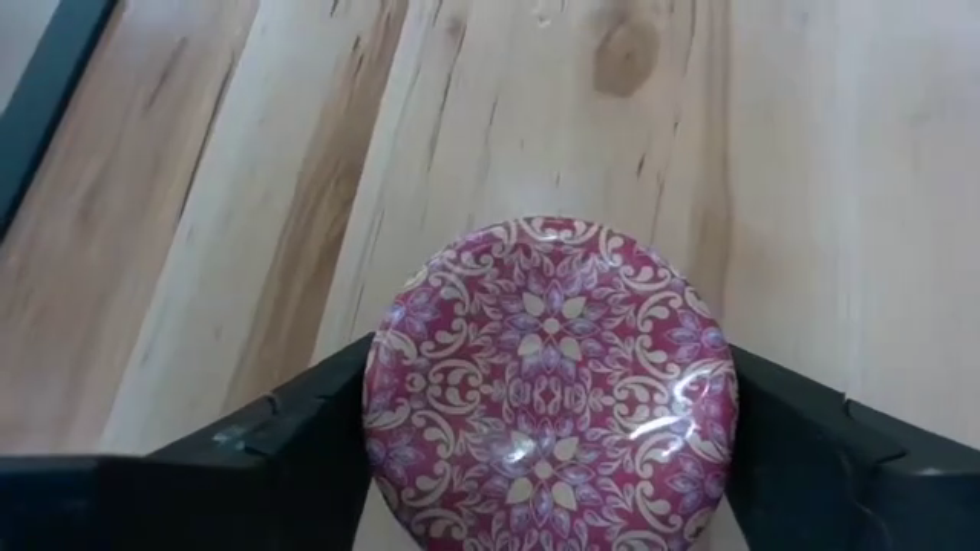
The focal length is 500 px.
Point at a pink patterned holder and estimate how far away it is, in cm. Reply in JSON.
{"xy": [553, 400], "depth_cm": 8.0}
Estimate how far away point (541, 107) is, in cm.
13.5
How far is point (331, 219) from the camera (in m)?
0.128
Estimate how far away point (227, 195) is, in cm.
12.9
